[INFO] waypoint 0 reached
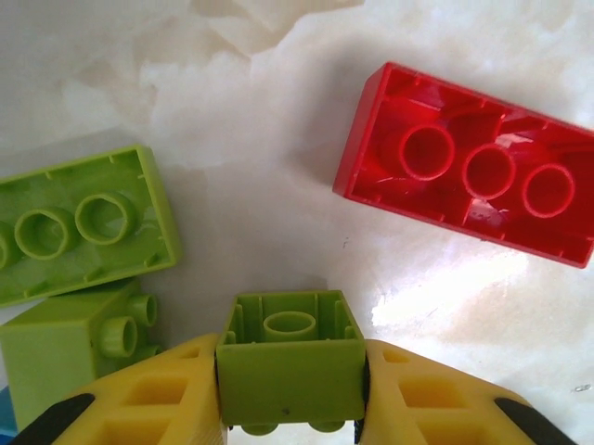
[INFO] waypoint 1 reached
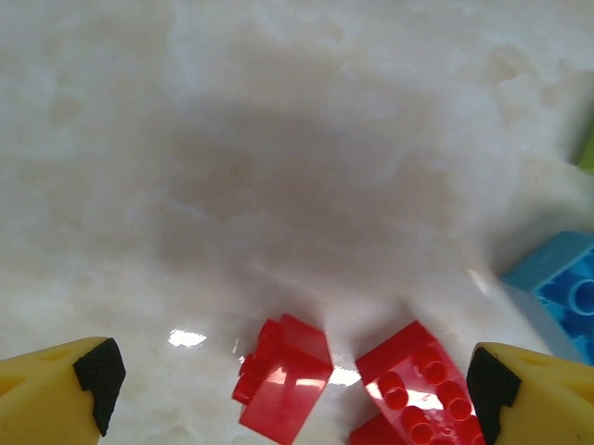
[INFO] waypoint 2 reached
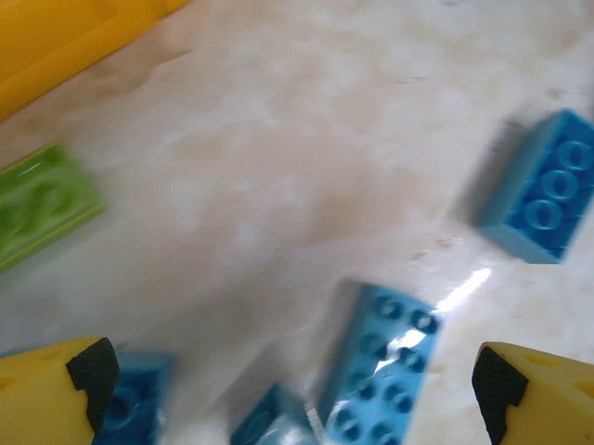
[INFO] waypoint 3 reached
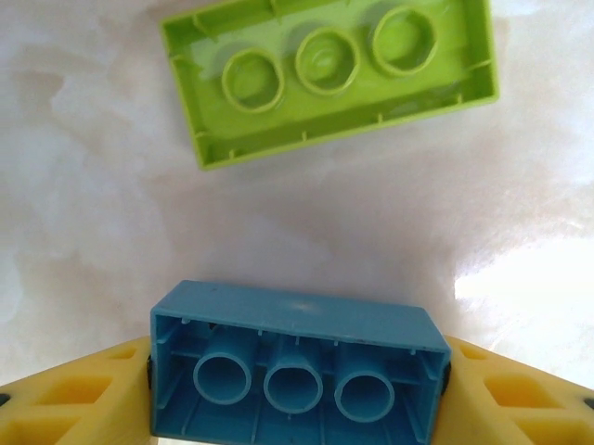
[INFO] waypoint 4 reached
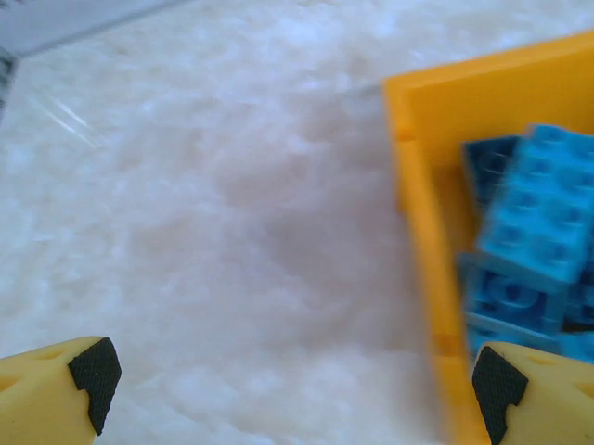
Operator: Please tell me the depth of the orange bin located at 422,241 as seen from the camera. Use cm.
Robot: It's roughly 14.3 centimetres from the lens.
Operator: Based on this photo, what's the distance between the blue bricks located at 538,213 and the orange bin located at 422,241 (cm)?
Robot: Close to 4.7 centimetres.
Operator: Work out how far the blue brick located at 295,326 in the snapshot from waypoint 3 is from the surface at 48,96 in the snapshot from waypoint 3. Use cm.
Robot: The distance is about 8.4 centimetres.
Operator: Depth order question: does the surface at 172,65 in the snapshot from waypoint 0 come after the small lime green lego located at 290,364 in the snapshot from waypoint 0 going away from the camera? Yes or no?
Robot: yes
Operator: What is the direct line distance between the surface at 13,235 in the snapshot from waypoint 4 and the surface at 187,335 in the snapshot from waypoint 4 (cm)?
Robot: That's roughly 20.7 centimetres.
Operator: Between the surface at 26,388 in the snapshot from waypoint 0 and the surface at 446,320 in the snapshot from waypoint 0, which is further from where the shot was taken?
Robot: The surface at 446,320 in the snapshot from waypoint 0 is deeper.
